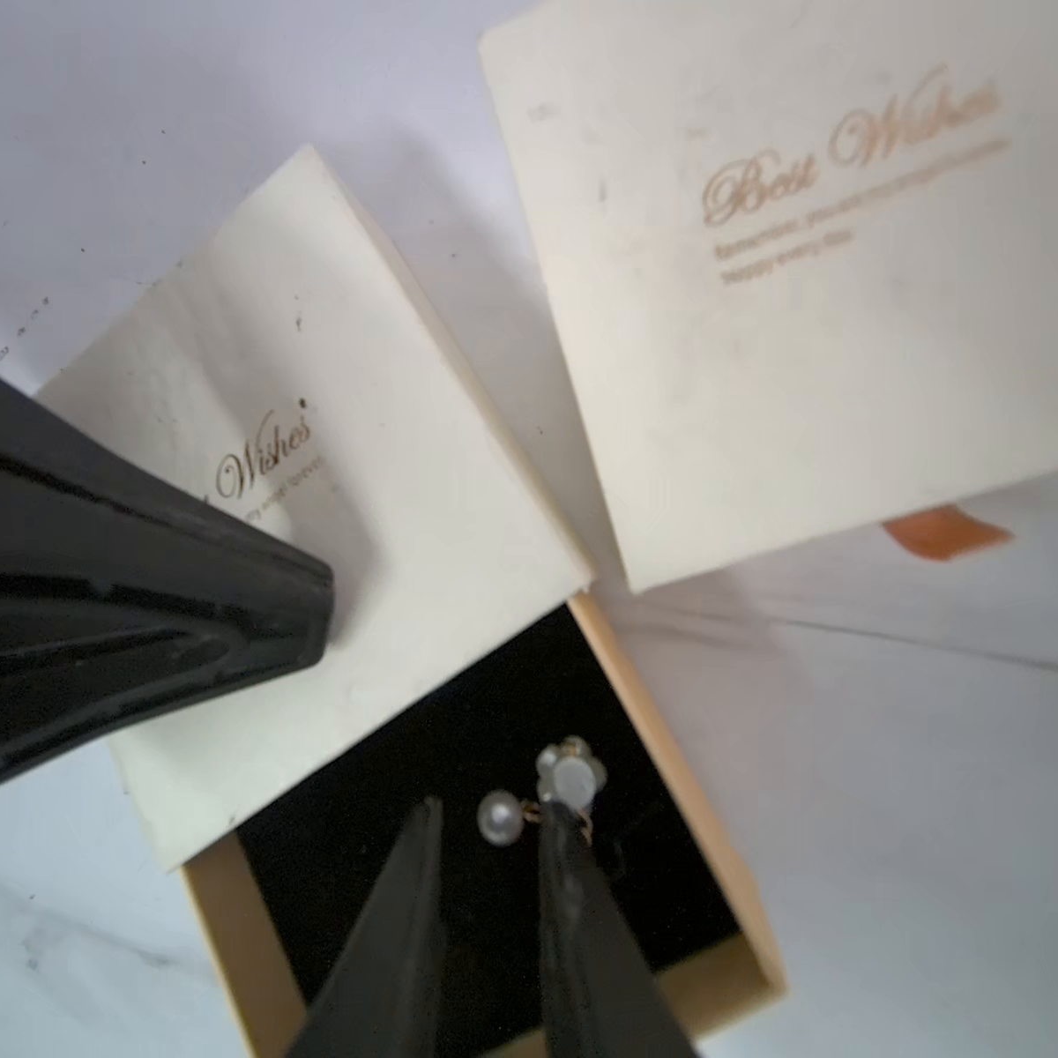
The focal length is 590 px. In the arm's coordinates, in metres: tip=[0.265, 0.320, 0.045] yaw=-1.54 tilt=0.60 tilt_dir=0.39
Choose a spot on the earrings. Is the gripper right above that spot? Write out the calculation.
Earrings: pixel (568, 779)
Going straight down, the gripper lands at: (500, 829)
Gap right in the picture ≈ 0.011 m
Gap up in the picture ≈ 0.010 m
Picture right, in the arm's axes = (cos(yaw), sin(yaw)) = (cos(-1.54), sin(-1.54)) = (0.031, -1.000)
Picture up, in the arm's axes = (-sin(yaw), cos(yaw)) = (1.000, 0.031)
Move = gap right × picture right + gap up × picture up = 0.011 × (0.031, -1.000) + 0.010 × (1.000, 0.031) = (0.010, -0.011) m
Target = tip + move = (0.265, 0.320) + (0.010, -0.011) = (0.275, 0.309) m
Length of the move = √(0.010² + (-0.011)²) = 0.015 m
Lined up (within 0.02 m)? 0.015 < 0.02, so yes
